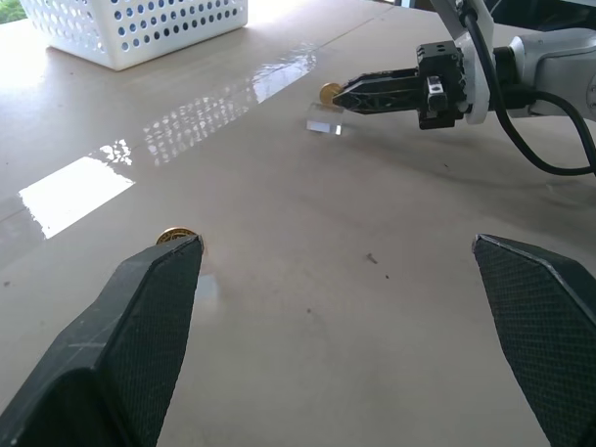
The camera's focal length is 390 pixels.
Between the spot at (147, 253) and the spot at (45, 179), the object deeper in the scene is the spot at (45, 179).
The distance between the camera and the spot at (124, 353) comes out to 6.1 cm.
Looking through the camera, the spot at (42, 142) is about 33.3 cm away.
